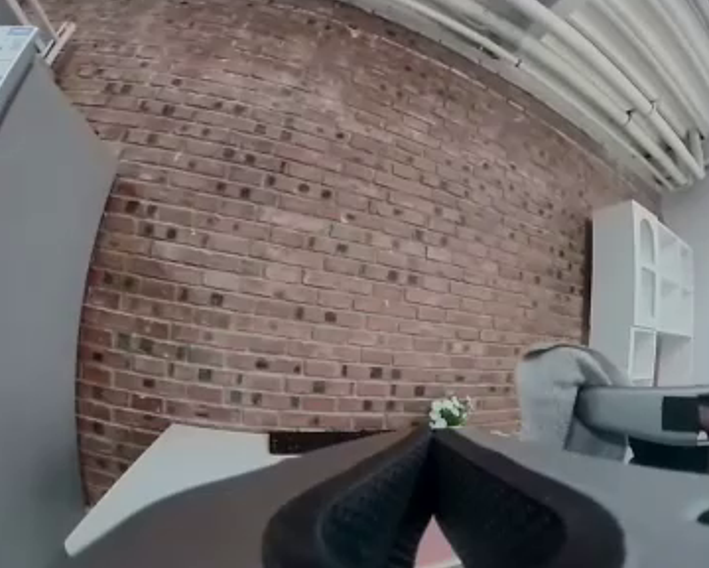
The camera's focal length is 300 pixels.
| camera range to the brick wall located at (316, 243) (cm) | 101.8 |
| the spot at (497, 395) z distance from camera (cm) | 113.9 |
| nearer item, the spot at (448, 328) vs the spot at (664, 164) | spot at (448, 328) |
| the spot at (662, 328) depth estimate (cm) | 107.8 |
